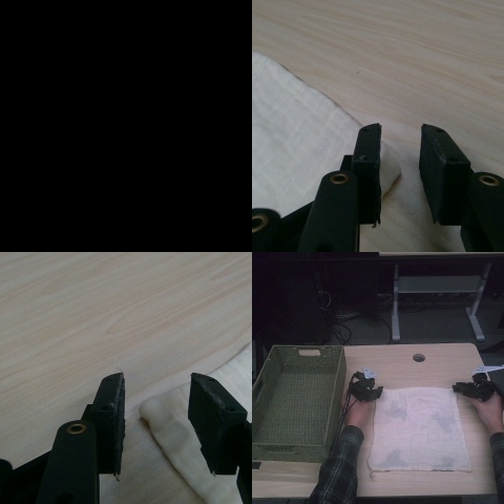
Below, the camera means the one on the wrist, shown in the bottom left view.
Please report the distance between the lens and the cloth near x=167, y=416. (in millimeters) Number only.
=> 123
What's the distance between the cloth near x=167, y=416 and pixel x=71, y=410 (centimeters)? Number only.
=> 5.3
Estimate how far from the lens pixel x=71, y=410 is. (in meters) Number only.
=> 0.129
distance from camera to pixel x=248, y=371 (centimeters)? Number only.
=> 13.4
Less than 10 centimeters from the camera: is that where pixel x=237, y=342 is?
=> Nope.
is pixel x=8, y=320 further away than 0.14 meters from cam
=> Yep.
